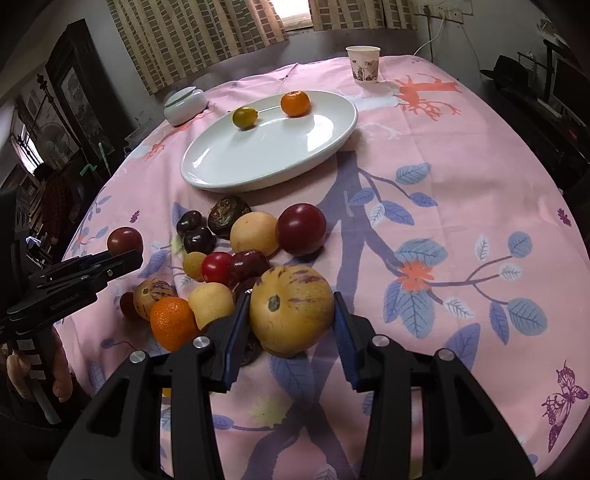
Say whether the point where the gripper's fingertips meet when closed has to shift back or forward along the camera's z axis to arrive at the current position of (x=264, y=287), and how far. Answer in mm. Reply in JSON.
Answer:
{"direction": "back", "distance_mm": 19}

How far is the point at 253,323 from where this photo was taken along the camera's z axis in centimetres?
10.6

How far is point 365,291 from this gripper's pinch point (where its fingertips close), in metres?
0.06

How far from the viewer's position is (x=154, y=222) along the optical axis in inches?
11.04

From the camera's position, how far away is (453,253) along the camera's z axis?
14.4 centimetres

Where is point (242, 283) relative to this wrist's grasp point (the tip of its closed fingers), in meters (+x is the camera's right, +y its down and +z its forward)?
(-0.036, -0.008, 0.023)

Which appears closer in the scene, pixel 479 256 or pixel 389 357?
pixel 389 357

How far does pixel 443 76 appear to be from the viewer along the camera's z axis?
322 mm

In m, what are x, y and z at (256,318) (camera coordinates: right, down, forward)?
(-0.017, 0.037, 0.104)

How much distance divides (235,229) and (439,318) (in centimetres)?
17.3

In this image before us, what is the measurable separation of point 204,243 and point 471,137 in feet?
1.12

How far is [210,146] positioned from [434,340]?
1.266 feet

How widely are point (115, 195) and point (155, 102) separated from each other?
1280 millimetres

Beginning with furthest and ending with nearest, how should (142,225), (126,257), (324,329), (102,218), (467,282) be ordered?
(102,218)
(142,225)
(126,257)
(467,282)
(324,329)

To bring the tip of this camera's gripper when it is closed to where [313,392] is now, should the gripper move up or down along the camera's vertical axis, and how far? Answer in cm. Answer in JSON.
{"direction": "down", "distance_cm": 6.1}

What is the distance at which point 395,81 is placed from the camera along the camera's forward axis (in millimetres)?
346

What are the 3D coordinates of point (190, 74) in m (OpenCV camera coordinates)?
(-0.593, -0.980, 0.960)

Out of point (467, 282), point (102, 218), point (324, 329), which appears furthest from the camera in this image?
point (102, 218)

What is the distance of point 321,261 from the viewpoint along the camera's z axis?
0.18 m

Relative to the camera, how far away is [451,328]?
11.5 cm

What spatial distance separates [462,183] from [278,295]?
206 millimetres

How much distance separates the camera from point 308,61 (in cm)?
90.1

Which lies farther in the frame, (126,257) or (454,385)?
(126,257)

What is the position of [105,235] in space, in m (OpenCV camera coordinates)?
(-0.346, -0.011, 0.316)

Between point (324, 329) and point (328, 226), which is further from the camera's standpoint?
point (328, 226)

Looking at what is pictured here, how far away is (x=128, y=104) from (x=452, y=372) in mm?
2007

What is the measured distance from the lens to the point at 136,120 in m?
1.26
